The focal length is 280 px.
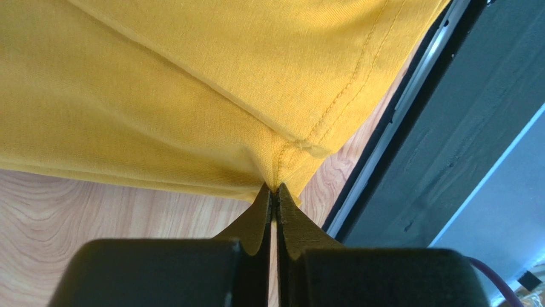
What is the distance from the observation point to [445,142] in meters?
0.20

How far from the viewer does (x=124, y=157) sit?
4.71 inches

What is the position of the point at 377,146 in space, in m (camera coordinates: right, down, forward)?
(0.067, -0.006, 0.183)

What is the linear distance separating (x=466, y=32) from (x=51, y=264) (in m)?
0.26

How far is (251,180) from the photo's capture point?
0.14 metres

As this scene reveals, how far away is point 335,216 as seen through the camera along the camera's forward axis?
20.9 cm

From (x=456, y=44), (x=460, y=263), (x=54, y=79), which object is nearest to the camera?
(x=460, y=263)

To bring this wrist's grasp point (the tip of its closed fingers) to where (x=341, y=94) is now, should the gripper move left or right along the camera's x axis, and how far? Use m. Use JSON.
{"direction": "right", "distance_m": 0.031}

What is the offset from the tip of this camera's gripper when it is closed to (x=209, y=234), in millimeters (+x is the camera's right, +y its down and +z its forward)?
(-40, 29, 21)

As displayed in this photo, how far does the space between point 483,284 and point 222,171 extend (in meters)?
0.51

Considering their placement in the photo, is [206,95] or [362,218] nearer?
[206,95]

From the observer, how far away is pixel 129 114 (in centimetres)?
11.0

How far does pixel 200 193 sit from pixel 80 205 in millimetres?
55

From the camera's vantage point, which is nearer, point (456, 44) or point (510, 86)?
point (456, 44)

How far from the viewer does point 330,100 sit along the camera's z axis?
0.425ft

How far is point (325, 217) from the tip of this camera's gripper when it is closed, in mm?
71

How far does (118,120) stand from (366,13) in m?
0.11

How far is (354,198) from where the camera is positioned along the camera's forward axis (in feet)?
0.68

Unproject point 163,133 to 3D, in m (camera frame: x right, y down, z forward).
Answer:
(-0.049, -0.010, 0.119)

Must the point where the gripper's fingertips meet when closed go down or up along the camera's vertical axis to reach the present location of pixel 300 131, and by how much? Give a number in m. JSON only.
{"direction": "up", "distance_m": 0.030}

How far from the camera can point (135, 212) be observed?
0.14 meters

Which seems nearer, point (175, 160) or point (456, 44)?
point (175, 160)

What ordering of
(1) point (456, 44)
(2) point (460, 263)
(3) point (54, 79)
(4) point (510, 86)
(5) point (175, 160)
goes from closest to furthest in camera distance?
(2) point (460, 263), (3) point (54, 79), (5) point (175, 160), (1) point (456, 44), (4) point (510, 86)

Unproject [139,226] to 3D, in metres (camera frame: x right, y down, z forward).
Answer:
(-0.074, 0.038, 0.148)

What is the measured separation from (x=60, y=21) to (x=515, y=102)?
0.27 meters

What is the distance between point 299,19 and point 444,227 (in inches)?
10.14

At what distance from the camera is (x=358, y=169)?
0.619 ft
